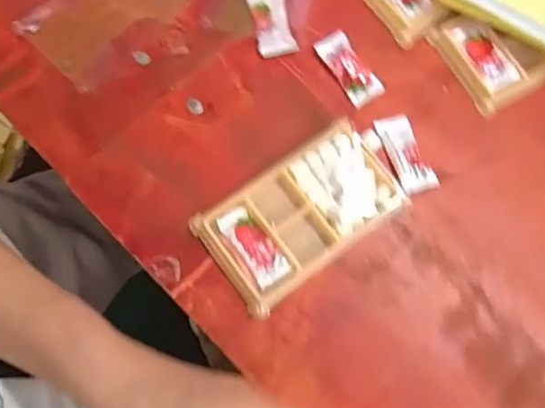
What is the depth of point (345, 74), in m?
0.455
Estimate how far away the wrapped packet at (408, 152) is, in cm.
43.5
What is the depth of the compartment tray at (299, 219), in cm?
41.4
